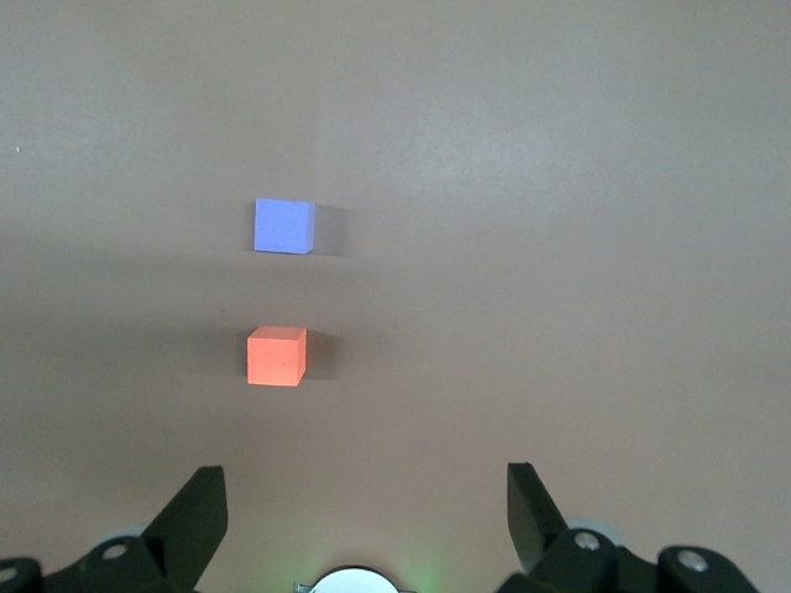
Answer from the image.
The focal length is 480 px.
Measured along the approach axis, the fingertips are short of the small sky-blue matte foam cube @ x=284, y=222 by 402 millimetres.
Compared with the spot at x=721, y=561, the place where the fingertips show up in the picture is higher.
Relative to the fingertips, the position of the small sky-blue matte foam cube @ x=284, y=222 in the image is higher.
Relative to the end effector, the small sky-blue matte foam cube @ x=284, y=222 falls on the left.
